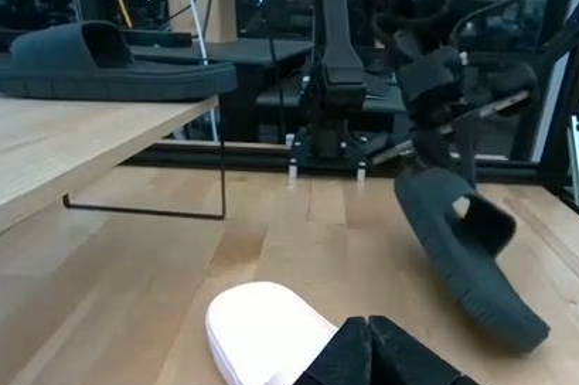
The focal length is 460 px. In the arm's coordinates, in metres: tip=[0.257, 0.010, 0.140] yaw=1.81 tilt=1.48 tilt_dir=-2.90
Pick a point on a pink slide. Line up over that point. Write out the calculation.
Pink slide: at (266, 337)
Where the gripper would land: below the picture
Gap right in the picture ≈ -0.041 m
Gap up in the picture ≈ 0.171 m
Picture right, in the arm's axes = (cos(yaw), sin(yaw)) = (cos(1.81), sin(1.81)) = (-0.237, 0.972)
Picture up, in the arm's axes = (-sin(yaw), cos(yaw)) = (-0.972, -0.237)
Move = gap right × picture right + gap up × picture up = -0.041 × (-0.237, 0.972) + 0.171 × (-0.972, -0.237) = (-0.156, -0.080) m
New position = tip + move = (0.257, 0.010) + (-0.156, -0.080) = (0.101, -0.070) m
Distance to move = √((-0.156)² + (-0.080)²) = 0.175 m
Lined up to begin with (within 0.02 m)? 0.175 ≥ 0.02, so no
